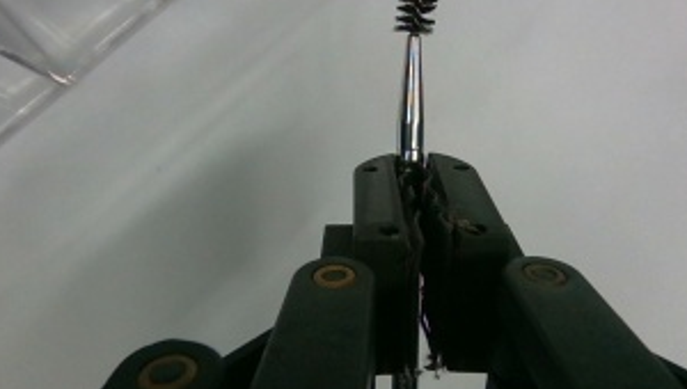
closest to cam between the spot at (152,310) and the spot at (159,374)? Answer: the spot at (159,374)
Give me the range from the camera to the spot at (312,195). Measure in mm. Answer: roughly 164 millimetres
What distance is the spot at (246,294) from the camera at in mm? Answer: roughly 162 millimetres
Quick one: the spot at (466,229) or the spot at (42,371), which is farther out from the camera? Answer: the spot at (42,371)
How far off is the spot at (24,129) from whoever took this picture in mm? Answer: roughly 156 millimetres
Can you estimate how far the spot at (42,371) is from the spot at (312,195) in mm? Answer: roughly 98 millimetres
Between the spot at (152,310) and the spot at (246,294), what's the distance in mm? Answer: roughly 29 millimetres
